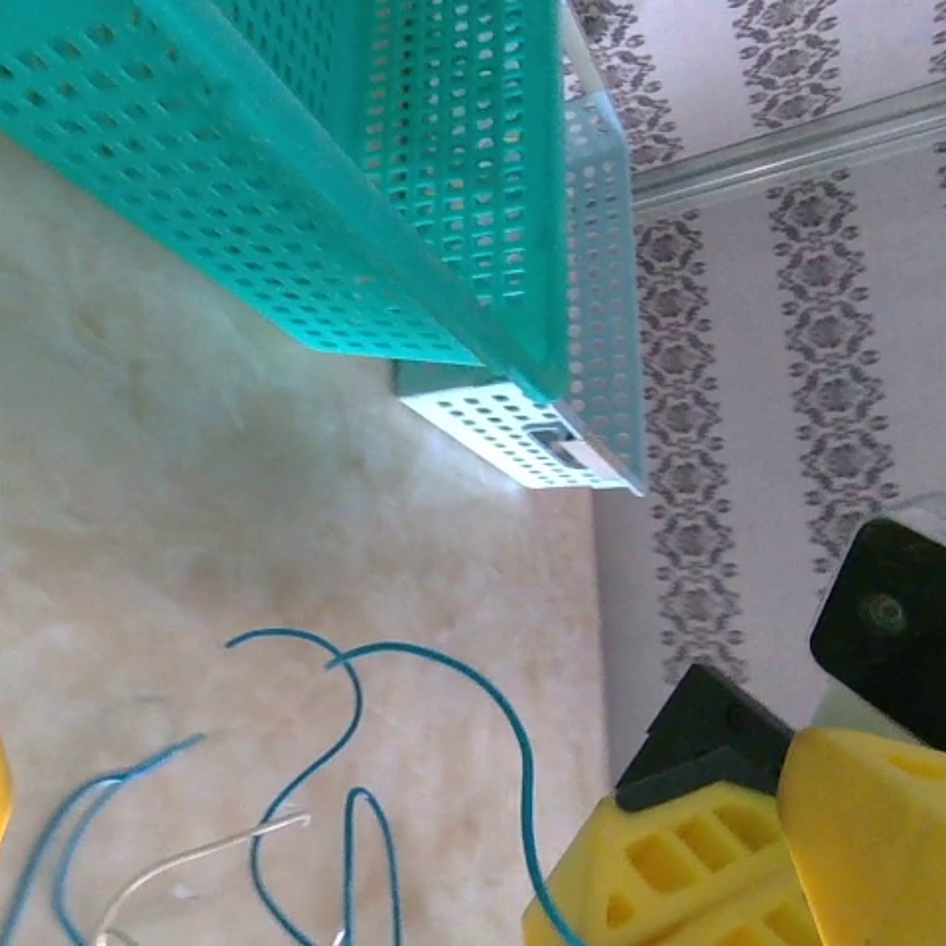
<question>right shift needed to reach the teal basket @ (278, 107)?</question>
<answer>no</answer>
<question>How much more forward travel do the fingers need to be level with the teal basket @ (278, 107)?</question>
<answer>Close to 10.9 cm.</answer>
